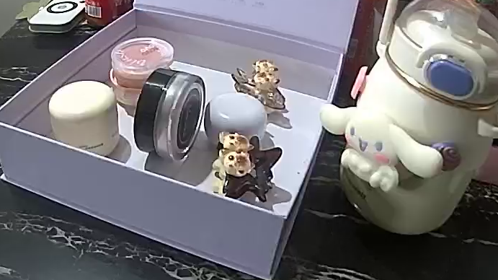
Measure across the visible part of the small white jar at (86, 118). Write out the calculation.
Actual size: about 5.1 cm
Edge pixels: (51, 121), (117, 116)
Size in pixels = sqrt((117 - 51)^2 + (121 - 116)^2) = 66 px
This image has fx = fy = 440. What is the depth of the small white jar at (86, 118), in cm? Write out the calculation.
Depth = focal length * actual size / size in pixels = 440 * 5.1 / 66 = 34.0 cm
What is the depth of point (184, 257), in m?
0.290
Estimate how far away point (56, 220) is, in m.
0.306
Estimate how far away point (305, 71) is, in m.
0.412
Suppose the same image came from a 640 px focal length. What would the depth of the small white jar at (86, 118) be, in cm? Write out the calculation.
Depth = focal length * actual size / size in pixels = 640 * 5.1 / 66 = 49.5 cm
